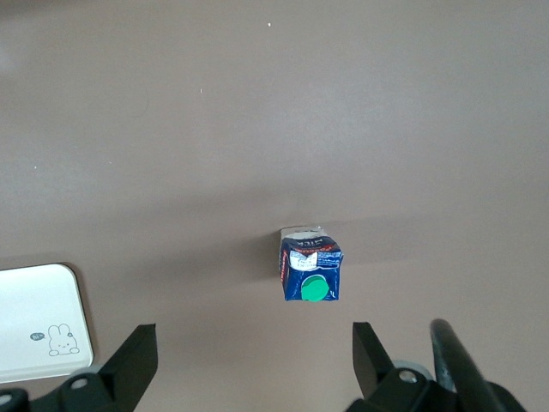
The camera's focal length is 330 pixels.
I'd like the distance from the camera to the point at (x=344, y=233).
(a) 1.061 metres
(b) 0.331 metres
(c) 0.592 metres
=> c
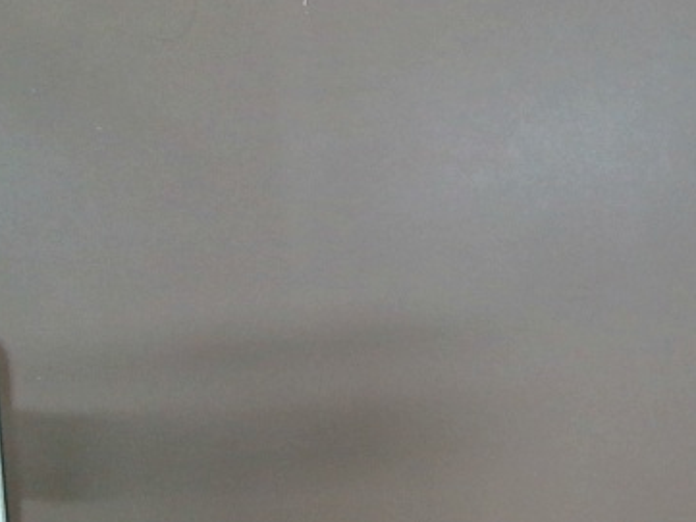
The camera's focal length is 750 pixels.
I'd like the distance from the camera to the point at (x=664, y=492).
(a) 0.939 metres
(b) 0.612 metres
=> b
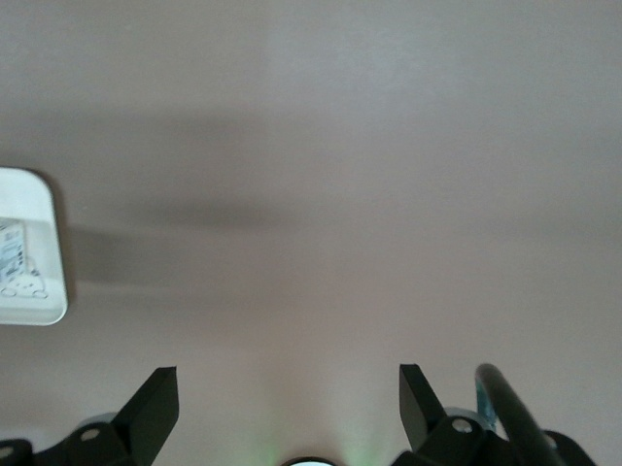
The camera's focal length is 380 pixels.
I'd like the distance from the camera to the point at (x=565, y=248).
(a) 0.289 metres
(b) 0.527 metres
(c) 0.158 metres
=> b
